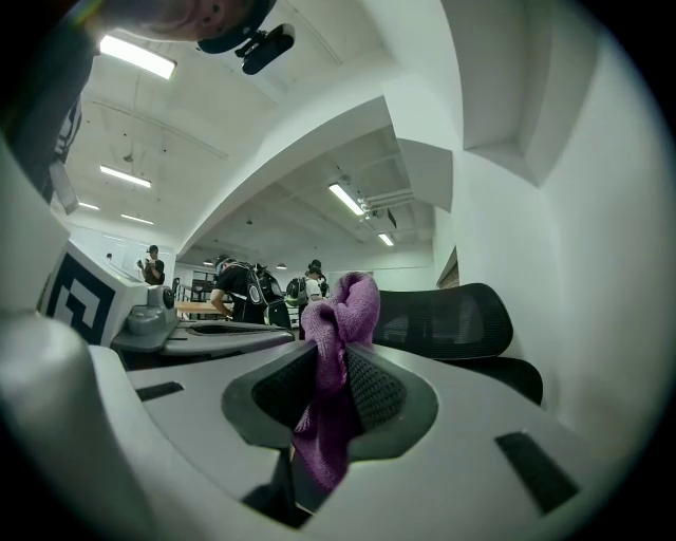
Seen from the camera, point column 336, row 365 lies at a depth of 98 millimeters.
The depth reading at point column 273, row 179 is 1431 millimeters.
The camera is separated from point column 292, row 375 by 75 millimeters.
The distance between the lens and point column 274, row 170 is 1315 millimeters.
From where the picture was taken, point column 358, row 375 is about 86 millimeters away.
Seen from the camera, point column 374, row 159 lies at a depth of 2293 millimeters.
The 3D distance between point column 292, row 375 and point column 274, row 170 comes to 1655 millimeters.
